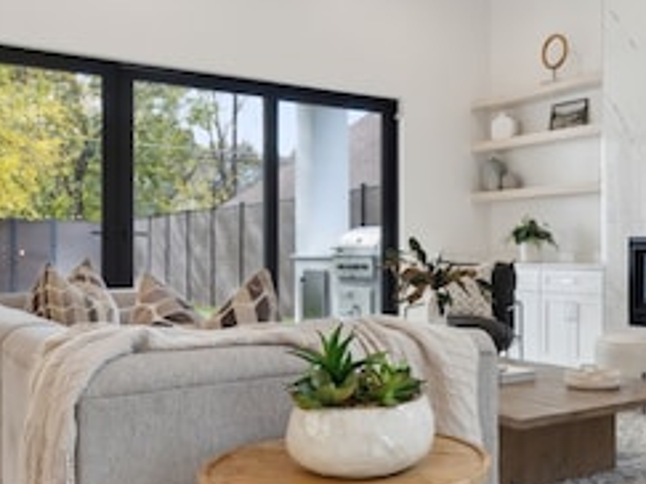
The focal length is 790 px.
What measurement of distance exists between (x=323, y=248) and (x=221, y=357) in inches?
201

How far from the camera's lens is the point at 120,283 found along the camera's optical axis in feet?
18.6

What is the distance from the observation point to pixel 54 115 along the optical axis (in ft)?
18.3

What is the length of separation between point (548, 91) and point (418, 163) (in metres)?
1.27

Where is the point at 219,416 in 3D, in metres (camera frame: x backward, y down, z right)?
(-1.53, 0.32, -0.18)

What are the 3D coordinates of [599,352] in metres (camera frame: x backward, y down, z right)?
(-4.31, 0.64, 1.60)

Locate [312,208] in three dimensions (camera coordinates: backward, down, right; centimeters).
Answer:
(-656, -27, -4)

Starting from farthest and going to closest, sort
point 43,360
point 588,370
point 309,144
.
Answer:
point 309,144 → point 588,370 → point 43,360

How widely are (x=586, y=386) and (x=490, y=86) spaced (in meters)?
4.45

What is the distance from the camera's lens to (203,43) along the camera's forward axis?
584 cm

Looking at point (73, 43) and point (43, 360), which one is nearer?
point (43, 360)

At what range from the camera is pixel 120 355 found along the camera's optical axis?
1477 millimetres

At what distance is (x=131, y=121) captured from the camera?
574cm

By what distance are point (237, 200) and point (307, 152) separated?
73cm

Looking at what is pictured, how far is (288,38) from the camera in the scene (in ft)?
20.2

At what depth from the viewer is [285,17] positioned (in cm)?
615

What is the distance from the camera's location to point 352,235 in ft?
22.0

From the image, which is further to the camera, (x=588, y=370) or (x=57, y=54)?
(x=57, y=54)

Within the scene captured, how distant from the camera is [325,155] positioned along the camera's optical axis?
6.59 m

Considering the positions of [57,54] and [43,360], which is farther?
[57,54]

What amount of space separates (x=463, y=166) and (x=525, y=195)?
0.79m

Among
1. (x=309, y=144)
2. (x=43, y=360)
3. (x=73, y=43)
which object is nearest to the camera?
(x=43, y=360)

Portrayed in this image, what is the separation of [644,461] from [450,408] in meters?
1.99
